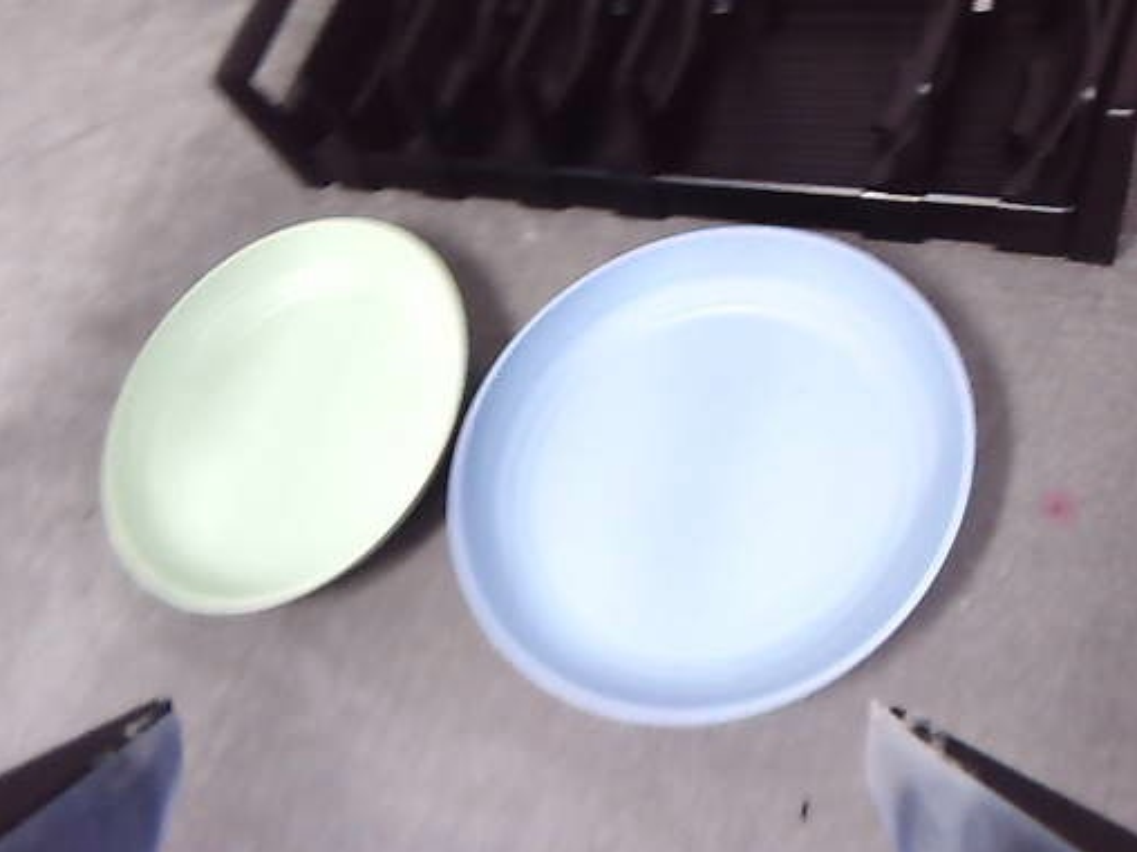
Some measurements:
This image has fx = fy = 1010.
When the blue plate near (x=715, y=470) is moved to the green plate near (x=287, y=412), does it go right or left in the photo?

Left.

Based on the photo, is the blue plate near (x=715, y=470) too wide to grip with fingers that open to 18 inches? Write 1 for yes and 0 for no.

0

